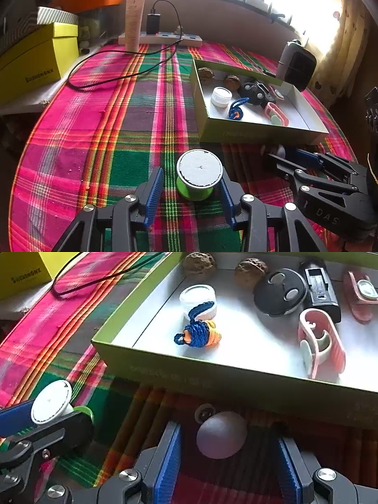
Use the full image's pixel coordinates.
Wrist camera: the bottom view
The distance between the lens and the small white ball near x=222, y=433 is 11 cm.
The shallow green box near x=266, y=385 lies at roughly 11 cm from the camera.
